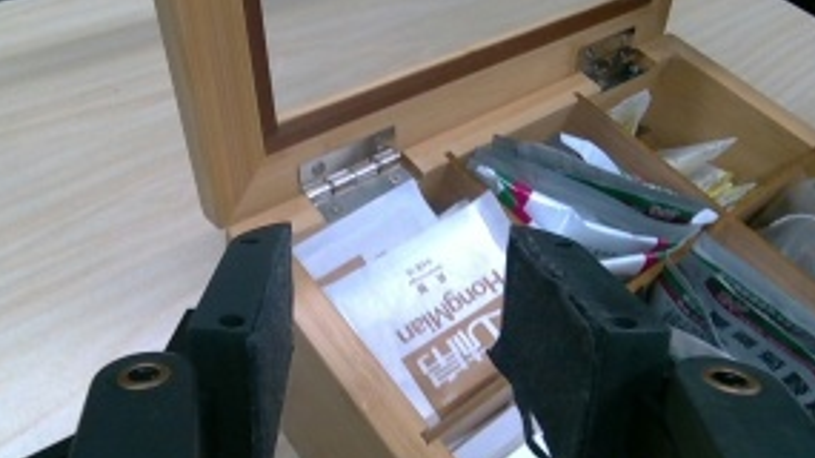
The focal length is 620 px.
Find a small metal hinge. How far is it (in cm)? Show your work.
Pixel: (356, 173)
Edges: (343, 151), (368, 200)
Size in the image = sqrt((368 - 343)**2 + (200 - 151)**2) = 55 px
Real size ~ 1.7 cm
Distance from the camera = focal length * real size / size in the image = 620 * 1.7 / 55 = 19.2 cm
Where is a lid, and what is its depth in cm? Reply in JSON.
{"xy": [401, 18], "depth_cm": 39.1}
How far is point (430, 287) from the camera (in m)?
0.185
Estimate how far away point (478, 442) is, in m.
0.173
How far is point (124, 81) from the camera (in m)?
0.321
